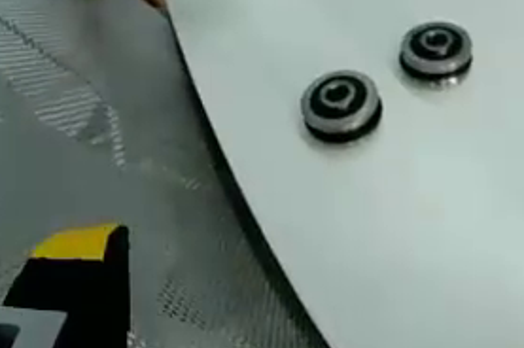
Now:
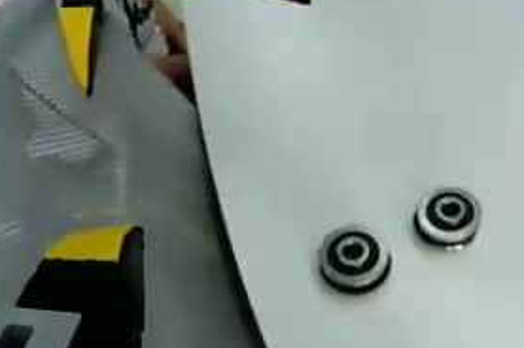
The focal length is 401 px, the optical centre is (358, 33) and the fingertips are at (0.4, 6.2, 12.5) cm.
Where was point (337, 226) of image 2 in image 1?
[319, 74]
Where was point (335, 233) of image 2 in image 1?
[318, 81]
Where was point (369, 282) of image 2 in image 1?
[358, 125]
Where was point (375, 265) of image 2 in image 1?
[363, 106]
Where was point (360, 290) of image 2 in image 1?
[349, 136]
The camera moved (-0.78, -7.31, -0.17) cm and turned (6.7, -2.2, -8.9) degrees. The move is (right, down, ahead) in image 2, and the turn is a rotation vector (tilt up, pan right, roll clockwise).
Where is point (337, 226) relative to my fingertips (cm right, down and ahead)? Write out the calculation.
In image 1: (319, 74)
Lens distortion: too large to triangulate
Depth by eye ≈ 24.6 cm
Right of the camera ≈ -1.4 cm
Down from the camera ≈ 12.8 cm
Offset = (right, down, depth) - fingertips = (-1.4, 12.8, 24.6) - (0.4, 6.2, 12.5) = (-1.8, 6.6, 12.1) cm
Would closing now pinch that exact spot? no
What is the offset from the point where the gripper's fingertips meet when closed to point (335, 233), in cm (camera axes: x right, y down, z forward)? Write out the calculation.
In image 1: (318, 81)
Lens distortion: too large to triangulate
Depth by eye ≈ 22.3 cm
Right of the camera ≈ -1.4 cm
Down from the camera ≈ 12.2 cm
Offset = (right, down, depth) - fingertips = (-1.4, 12.2, 22.3) - (0.4, 6.2, 12.5) = (-1.8, 6.0, 9.8) cm
Would closing now pinch that exact spot? no
